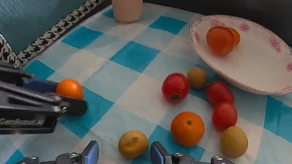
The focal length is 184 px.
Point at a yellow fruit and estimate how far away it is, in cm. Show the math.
Location: (133, 143)
Edges: (119, 151), (146, 137)
Apparent size = sqrt((146 - 119)^2 + (151 - 137)^2) = 30 px
Real size: about 2.8 cm
Depth = focal length * real size / apparent size = 184 * 2.8 / 30 = 17.2 cm
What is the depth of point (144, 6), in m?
0.374
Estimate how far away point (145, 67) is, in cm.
24.5
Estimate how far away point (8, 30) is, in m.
0.214
